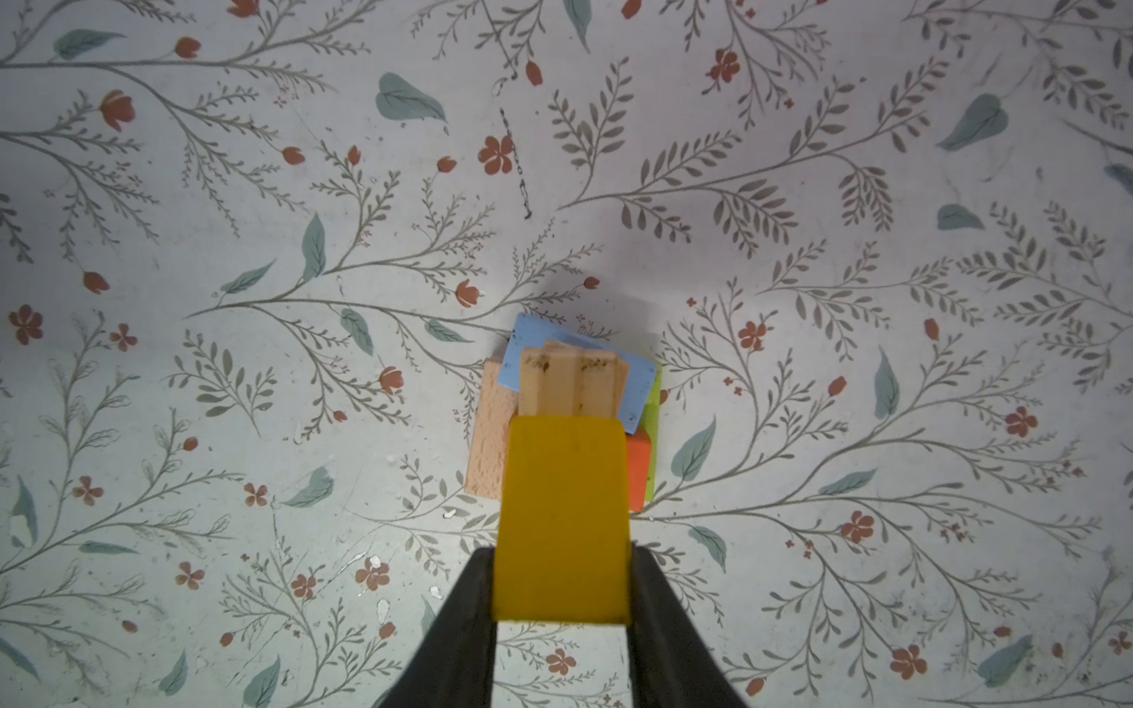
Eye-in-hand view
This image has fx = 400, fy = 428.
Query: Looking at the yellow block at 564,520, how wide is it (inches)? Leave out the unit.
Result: 1.1
